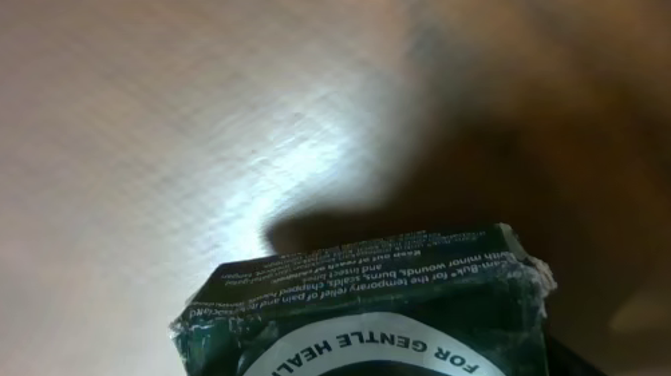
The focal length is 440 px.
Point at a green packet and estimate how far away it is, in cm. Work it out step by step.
Pixel: (360, 345)
Edges: (180, 353), (544, 344)
Span in the image = sqrt((544 - 180)^2 + (353 - 344)^2) = 364 px
Physical span: about 6.2 cm
Depth = focal length * physical span / span in the image = 440 * 6.2 / 364 = 7.5 cm
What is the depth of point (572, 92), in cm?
7.9
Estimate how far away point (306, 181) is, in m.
0.097
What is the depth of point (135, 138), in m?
0.102
